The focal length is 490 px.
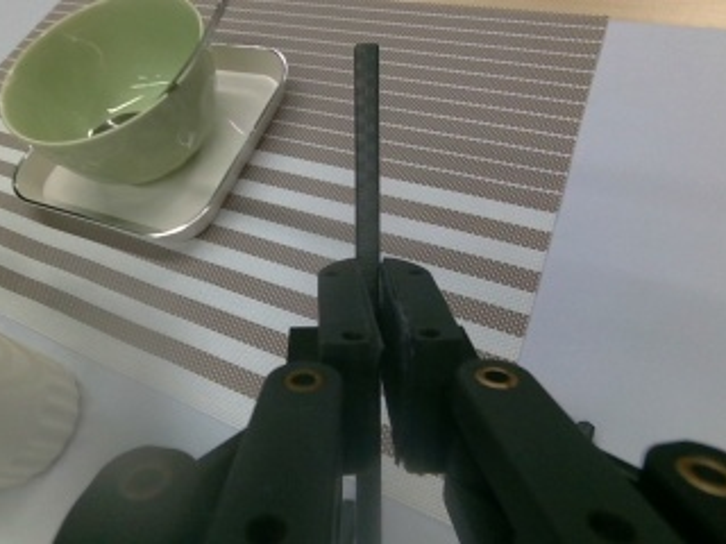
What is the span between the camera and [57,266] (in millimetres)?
278

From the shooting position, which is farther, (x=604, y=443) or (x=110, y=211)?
(x=110, y=211)

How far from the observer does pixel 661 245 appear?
231mm

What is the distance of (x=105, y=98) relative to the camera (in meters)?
0.31

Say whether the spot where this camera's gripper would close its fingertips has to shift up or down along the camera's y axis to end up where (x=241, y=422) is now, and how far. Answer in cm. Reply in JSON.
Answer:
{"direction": "down", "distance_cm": 6.2}

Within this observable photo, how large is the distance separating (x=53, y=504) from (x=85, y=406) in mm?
44

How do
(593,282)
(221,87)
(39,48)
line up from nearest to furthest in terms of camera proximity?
(593,282) < (39,48) < (221,87)

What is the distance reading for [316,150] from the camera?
11.45 inches

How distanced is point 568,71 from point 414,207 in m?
0.13

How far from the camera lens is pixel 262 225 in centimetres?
27.0

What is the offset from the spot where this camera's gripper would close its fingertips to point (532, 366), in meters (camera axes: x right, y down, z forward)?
(0.071, 0.034, 0.101)

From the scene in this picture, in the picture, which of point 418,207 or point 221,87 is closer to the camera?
point 418,207

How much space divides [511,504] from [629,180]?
0.24m

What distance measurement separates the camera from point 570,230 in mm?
242

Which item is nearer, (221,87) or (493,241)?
(493,241)

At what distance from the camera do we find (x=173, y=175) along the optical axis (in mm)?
293

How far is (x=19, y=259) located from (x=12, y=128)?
0.281ft

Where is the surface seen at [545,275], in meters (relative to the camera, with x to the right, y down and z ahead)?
(0.083, 0.002, 0.232)

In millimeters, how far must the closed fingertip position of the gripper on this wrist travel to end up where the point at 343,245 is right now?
145

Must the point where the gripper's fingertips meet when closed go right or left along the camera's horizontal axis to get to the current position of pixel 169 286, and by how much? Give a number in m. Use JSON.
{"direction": "left", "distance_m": 0.105}

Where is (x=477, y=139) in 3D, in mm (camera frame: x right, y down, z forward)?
(63, -73, 276)

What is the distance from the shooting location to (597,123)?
0.886 feet

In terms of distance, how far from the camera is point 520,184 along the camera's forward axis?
0.26m

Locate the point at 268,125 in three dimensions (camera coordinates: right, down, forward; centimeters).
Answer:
(-6.0, -9.2, 30.7)

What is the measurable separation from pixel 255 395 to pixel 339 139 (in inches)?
6.14

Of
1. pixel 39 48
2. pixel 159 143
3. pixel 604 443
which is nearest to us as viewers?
pixel 604 443

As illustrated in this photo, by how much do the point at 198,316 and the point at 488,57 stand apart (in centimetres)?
23.0
